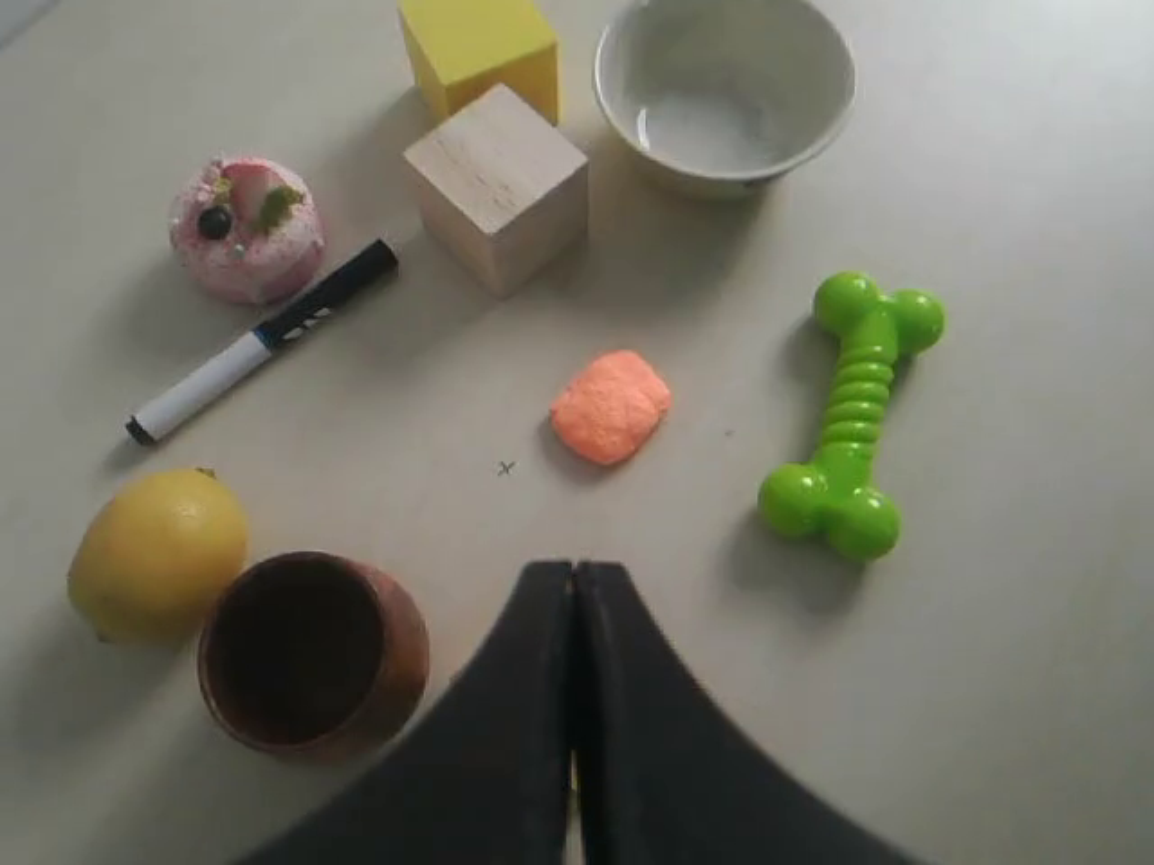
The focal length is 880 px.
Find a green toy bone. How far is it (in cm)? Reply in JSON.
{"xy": [819, 496], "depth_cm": 37.5}
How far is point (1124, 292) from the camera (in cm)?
44.0
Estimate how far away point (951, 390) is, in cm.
42.1
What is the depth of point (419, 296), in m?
0.44
